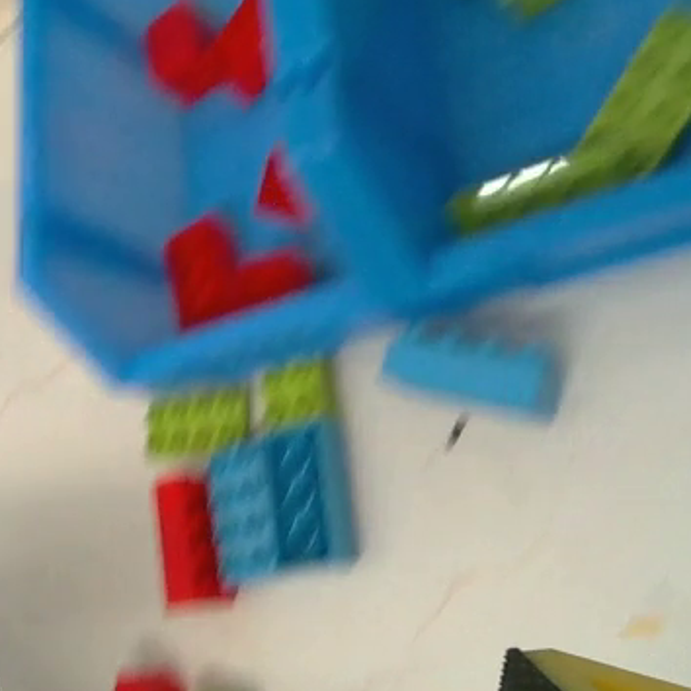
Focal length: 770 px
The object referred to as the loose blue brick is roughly 6.9 cm long.
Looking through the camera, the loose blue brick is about 29.2 cm away.
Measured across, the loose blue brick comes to 2.4 cm.
